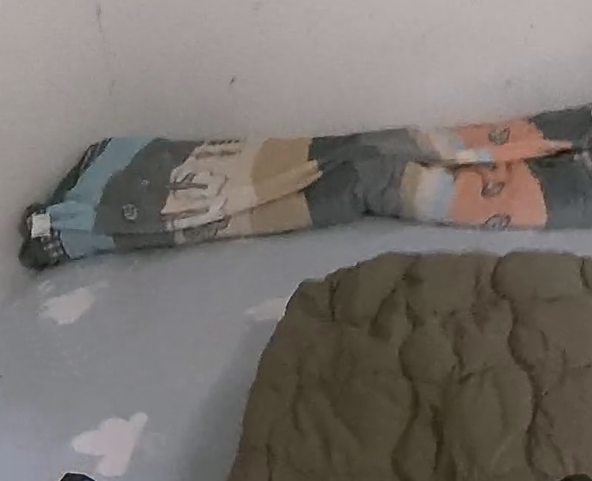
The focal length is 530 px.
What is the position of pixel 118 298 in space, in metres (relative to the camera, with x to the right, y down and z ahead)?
(-0.304, 0.091, 0.862)

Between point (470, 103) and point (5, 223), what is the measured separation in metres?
1.17

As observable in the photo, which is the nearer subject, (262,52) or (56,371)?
(56,371)

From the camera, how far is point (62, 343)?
0.74m

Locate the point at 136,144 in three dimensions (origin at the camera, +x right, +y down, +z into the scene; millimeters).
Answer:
(-404, -253, 1288)

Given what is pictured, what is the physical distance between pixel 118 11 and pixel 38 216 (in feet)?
2.32

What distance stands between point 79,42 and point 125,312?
34.63 inches

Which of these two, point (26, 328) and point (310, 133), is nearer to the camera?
point (26, 328)

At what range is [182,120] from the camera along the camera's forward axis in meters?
1.48

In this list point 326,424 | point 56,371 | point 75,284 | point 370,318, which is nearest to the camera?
point 326,424

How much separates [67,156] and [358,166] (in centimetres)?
74.5

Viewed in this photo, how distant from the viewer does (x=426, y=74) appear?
1.32 meters

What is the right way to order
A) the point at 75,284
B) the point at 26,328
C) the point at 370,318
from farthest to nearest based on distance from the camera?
the point at 75,284 → the point at 26,328 → the point at 370,318

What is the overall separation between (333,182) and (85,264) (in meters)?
0.53

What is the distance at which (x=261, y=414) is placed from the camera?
0.40 metres

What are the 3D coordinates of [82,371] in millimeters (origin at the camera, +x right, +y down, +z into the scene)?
(-295, 170, 664)

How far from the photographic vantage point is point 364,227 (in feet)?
3.27

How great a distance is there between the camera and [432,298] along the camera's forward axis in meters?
0.49

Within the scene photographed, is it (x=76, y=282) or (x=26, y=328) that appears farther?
(x=76, y=282)

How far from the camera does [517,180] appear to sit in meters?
0.91

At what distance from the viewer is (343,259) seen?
872mm

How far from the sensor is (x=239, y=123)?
1453 mm

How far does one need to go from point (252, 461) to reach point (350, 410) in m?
0.09
